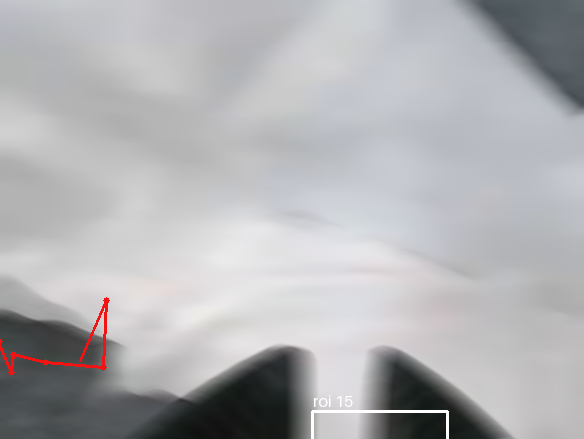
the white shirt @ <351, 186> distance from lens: 0.190m
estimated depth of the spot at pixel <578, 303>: 0.196m
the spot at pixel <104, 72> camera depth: 0.172m
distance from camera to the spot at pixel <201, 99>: 0.179m
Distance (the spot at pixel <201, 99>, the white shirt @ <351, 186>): 0.047m
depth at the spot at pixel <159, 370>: 0.195m
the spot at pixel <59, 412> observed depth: 0.207m
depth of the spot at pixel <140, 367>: 0.194m
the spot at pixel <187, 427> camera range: 0.105m
